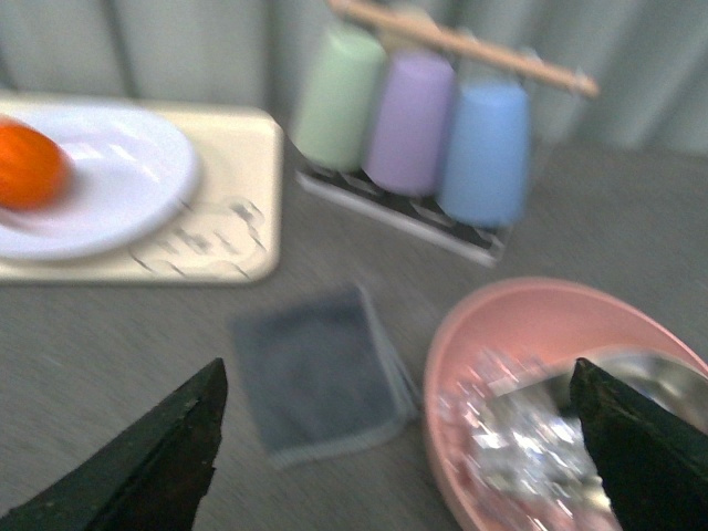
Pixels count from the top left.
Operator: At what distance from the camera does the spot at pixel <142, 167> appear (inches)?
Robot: 19.0 inches.
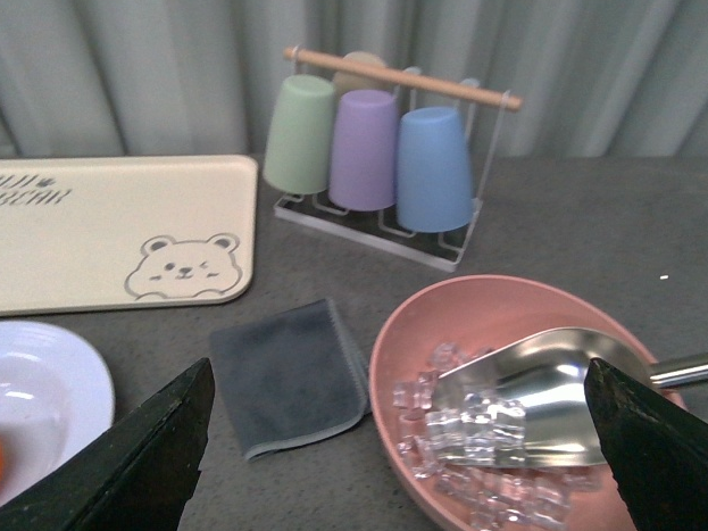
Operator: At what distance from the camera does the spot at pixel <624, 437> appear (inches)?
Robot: 3.4 inches.
